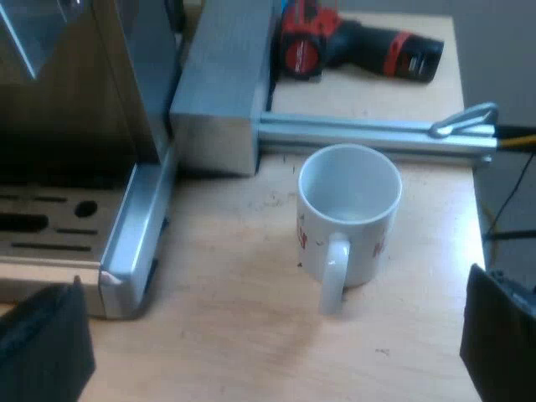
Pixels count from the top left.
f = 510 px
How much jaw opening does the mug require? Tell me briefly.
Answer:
Approximately 2.9 inches.
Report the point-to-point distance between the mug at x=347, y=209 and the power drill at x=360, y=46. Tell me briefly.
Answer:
Close to 9.8 inches.
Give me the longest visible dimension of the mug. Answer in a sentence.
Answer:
It's about 4.9 inches long.
